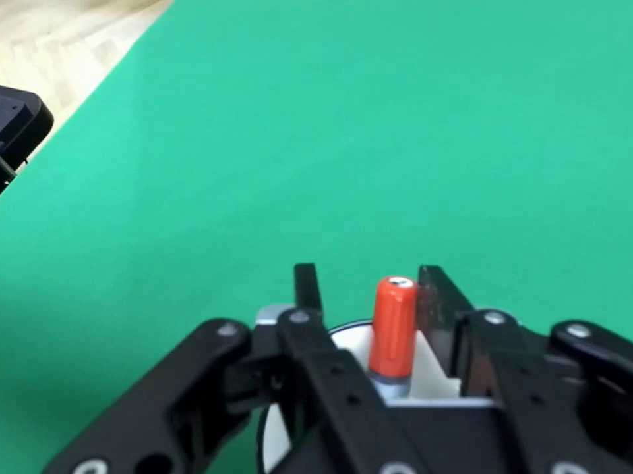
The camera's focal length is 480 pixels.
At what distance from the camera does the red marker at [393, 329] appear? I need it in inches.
approx. 6.6 in
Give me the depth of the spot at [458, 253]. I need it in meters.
approx. 0.305 m
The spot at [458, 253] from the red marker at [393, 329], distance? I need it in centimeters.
approx. 15.3 cm
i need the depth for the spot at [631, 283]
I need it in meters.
approx. 0.282 m
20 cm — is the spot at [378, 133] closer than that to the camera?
no
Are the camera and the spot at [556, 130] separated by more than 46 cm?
no
